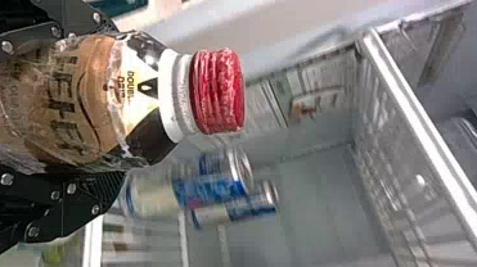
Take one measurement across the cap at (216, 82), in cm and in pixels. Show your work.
Actual span ≈ 3.4 cm
Edges: (216, 51), (216, 132)
Span in the image = 132 − 51 = 81 px
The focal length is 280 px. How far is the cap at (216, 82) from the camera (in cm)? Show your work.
Distance from the camera = focal length × actual span / span in the image = 280 × 3.4 / 81 = 11.8 cm
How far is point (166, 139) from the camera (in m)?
0.12
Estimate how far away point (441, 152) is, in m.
0.18
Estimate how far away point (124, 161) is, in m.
0.12
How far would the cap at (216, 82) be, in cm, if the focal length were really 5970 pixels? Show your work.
Distance from the camera = focal length × actual span / span in the image = 5970 × 3.4 / 81 = 250.6 cm
